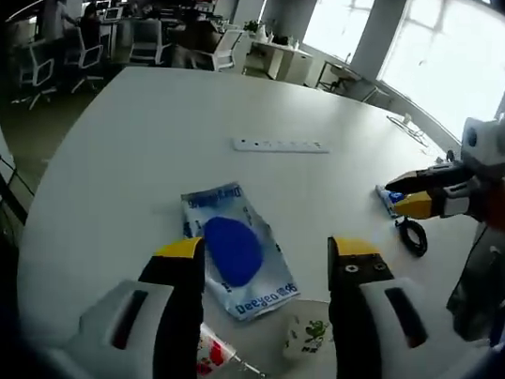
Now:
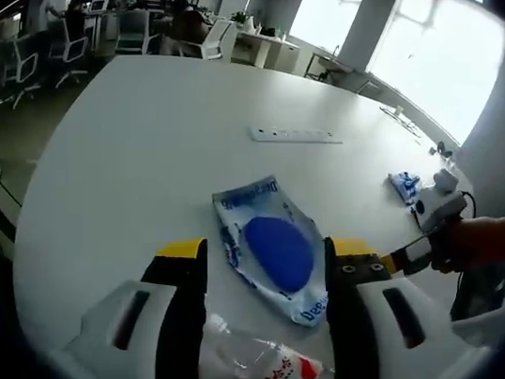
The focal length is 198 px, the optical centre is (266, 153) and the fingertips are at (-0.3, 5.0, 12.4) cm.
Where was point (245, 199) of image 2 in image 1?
[209, 201]
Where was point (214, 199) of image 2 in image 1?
[183, 198]
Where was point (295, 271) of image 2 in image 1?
[241, 268]
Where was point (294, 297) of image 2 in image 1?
[234, 291]
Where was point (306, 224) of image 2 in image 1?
[262, 228]
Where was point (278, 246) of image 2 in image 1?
[230, 244]
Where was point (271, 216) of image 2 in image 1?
[230, 217]
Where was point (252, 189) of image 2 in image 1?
[216, 192]
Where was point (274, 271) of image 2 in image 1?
[223, 266]
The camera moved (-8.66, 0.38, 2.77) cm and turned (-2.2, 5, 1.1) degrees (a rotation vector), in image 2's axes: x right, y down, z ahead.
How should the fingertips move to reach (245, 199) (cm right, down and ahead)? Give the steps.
Match in image 1: (209, 201)
Lens distortion: small
With the camera's turn undone = (209, 201) rotated by (2.2, -5, -1.1) degrees = (191, 196)
Shift in x = 191 - 245 = -54 px
Pixels from centre = 191 - 266 = -75 px
Depth = (focal length * move right - pixels from centre * move ahead) / shift = (198 * (-8.66) - (-75) * 2.77) / (-54) = (-1714.68 - (-207.75)) / (-54) = -1506.93 / (-54) = 27.9 cm
Right of the camera: about -3.0 cm
Down from the camera: about 6.6 cm
From the fingertips = (right, down, depth) - fingertips = (-3.0, 6.6, 27.9) - (-0.3, 5.0, 12.4) = (-2.7, 1.6, 15.5) cm
Is that point where the fingertips would close? no
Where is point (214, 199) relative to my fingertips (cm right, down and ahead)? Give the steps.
Match in image 1: (183, 198)
Lens distortion: too large to triangulate
Depth by eye: about 25.2 cm
Right of the camera: about -6.9 cm
Down from the camera: about 6.2 cm
From the fingertips = (right, down, depth) - fingertips = (-6.9, 6.2, 25.2) - (-0.3, 5.0, 12.4) = (-6.6, 1.2, 12.8) cm
Is that point where the fingertips would close? no
